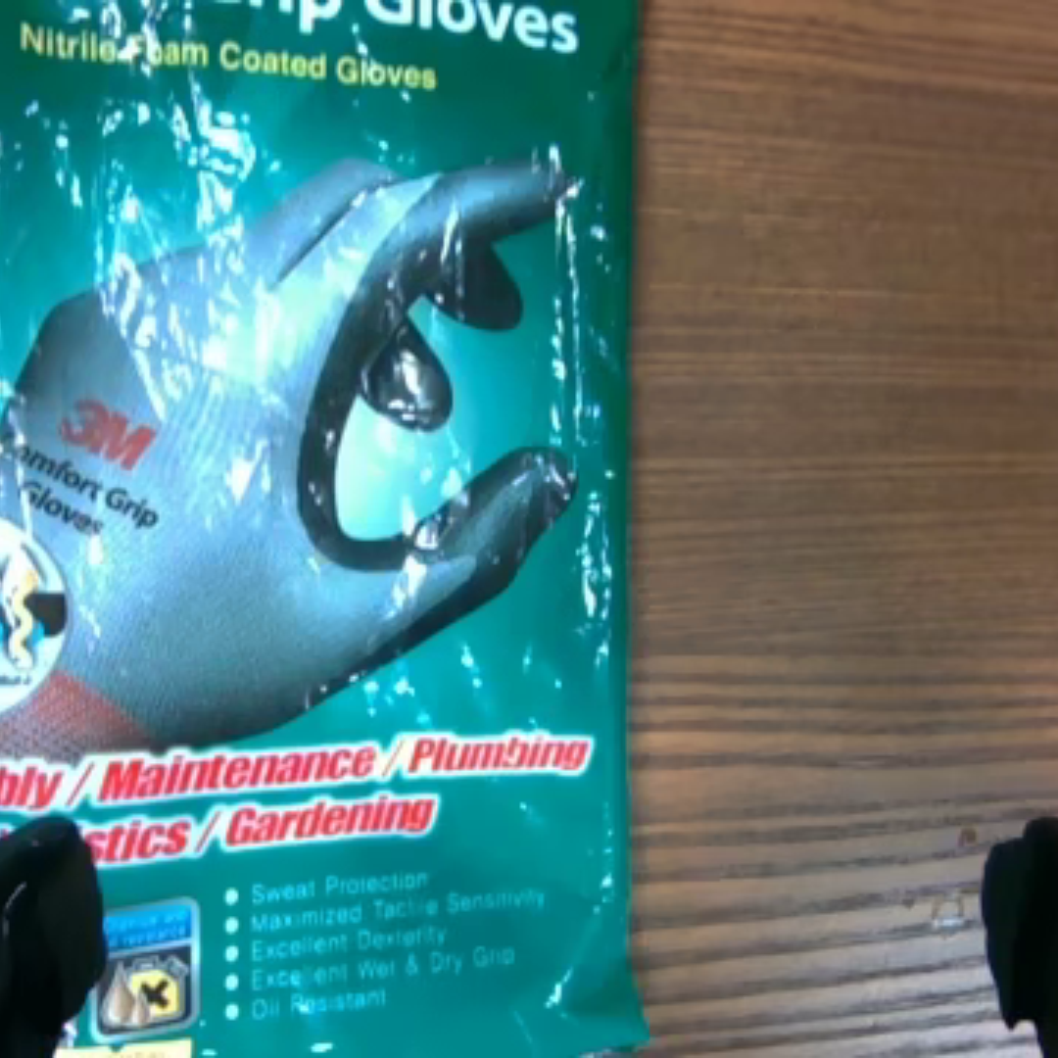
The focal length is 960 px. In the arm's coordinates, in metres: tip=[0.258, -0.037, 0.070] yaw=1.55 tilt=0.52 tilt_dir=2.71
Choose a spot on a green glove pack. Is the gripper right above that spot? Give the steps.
Green glove pack: pixel (224, 230)
Going straight down, the gripper lands at: (461, 731)
Gap right in the image: about -0.040 m
Gap up in the image: about 0.082 m
Image right, in the arm's axes = (cos(yaw), sin(yaw)) = (cos(1.55), sin(1.55)) = (0.021, 1.000)
Image up, in the arm's axes = (-sin(yaw), cos(yaw)) = (-1.000, 0.021)
Move = gap right * image right + gap up * image up = -0.040 * (0.021, 1.000) + 0.082 * (-1.000, 0.021) = (-0.083, -0.038) m
Target = tip + move = (0.258, -0.037) + (-0.083, -0.038) = (0.175, -0.075) m
Length of the move = sqrt((-0.083)^2 + (-0.038)^2) = 0.091 m
Lined up (within 0.02 m)? 0.091 >= 0.02, so no
